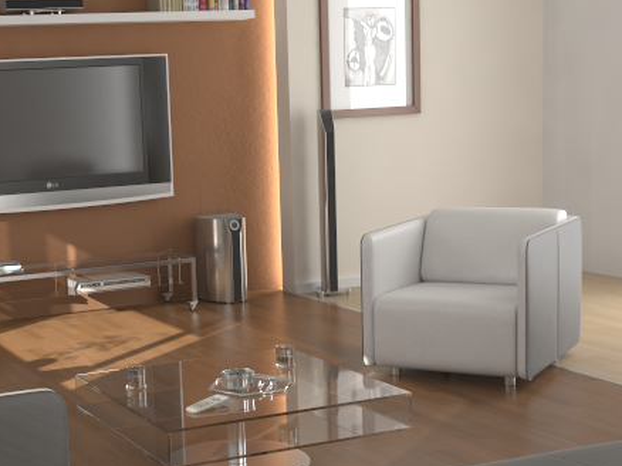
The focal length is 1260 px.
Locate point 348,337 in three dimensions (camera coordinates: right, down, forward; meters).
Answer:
(0.20, 0.56, 6.74)

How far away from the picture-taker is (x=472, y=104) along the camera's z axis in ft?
28.6

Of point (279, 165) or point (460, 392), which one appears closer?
point (460, 392)

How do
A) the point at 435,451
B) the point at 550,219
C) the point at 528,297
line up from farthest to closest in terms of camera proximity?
the point at 550,219, the point at 528,297, the point at 435,451

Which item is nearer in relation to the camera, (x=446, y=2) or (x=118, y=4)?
(x=118, y=4)

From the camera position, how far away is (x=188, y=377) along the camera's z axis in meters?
4.60

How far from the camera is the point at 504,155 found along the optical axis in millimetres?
8880

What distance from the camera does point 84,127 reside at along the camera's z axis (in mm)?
7546

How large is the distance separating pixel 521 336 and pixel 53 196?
3.24m

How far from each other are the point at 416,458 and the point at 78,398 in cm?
126

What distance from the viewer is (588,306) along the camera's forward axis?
7.48m

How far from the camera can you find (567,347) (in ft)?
19.8

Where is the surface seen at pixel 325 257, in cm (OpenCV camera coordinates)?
(9, 16, 803)

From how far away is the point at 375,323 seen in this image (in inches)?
227

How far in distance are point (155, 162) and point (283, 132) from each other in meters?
0.88

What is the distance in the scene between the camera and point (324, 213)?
7999mm

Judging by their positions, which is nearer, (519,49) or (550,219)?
(550,219)

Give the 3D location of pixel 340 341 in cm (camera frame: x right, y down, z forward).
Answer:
(15, 57, 663)

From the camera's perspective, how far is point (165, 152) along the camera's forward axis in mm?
7815

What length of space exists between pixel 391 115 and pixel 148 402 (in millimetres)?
4513

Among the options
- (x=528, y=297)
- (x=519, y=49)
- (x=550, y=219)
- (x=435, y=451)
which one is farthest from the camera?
(x=519, y=49)

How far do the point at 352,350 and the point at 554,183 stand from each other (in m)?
3.06

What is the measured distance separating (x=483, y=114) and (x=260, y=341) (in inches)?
113
